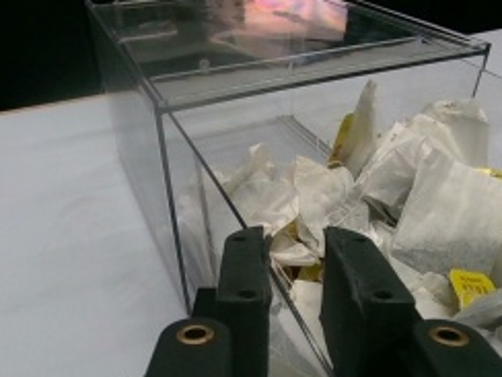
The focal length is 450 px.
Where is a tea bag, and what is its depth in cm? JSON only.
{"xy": [457, 213], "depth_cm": 17.7}
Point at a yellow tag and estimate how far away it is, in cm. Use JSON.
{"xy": [470, 283], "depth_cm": 16.5}
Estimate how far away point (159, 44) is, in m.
0.315
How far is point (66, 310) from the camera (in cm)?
23.3
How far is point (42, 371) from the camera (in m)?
0.205
